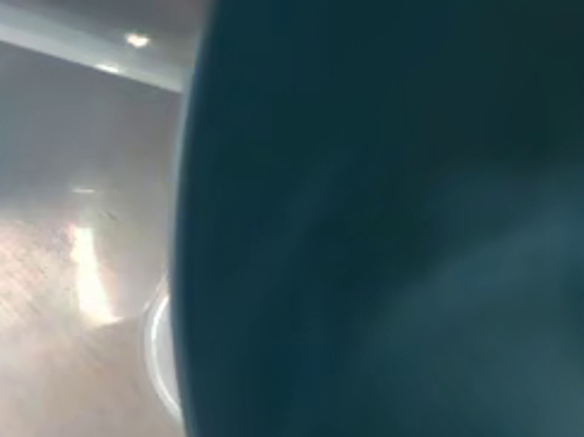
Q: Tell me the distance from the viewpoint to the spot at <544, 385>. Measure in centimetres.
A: around 12.5 centimeters
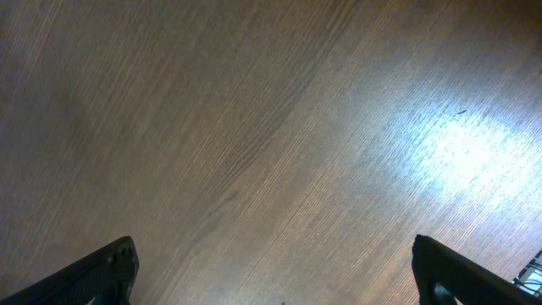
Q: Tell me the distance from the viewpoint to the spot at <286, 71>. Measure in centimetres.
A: around 31.1 centimeters
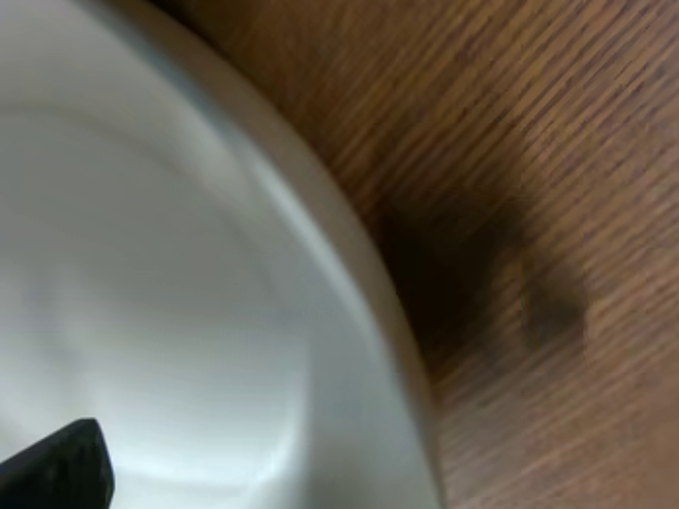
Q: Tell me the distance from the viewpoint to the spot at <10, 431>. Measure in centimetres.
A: around 18.7 centimeters
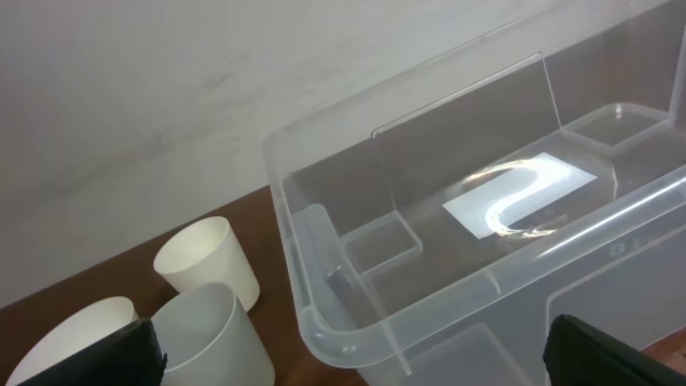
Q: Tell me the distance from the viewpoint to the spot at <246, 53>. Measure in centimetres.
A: around 55.1 centimeters
